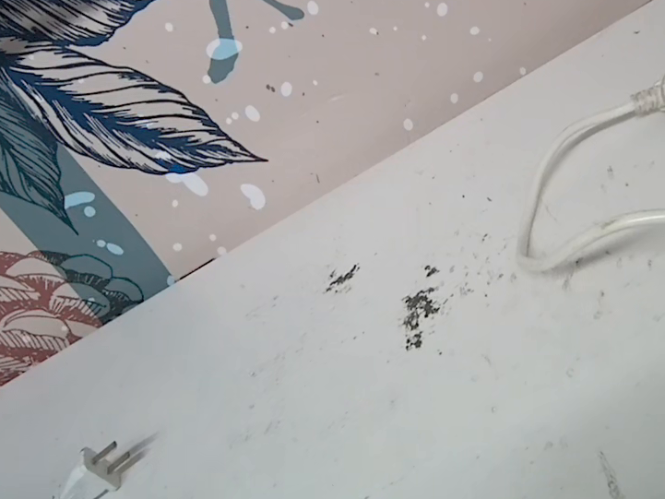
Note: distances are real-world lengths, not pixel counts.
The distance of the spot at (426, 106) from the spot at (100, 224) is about 0.33 meters.
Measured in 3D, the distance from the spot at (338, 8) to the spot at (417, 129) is 0.13 meters.
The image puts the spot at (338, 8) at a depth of 0.54 meters.
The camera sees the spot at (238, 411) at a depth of 0.42 meters.
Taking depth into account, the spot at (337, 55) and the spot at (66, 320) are 0.37 meters apart.
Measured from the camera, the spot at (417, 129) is 0.59 meters away.
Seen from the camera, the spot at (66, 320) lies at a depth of 0.68 meters.
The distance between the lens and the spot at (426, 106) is 0.58 meters.
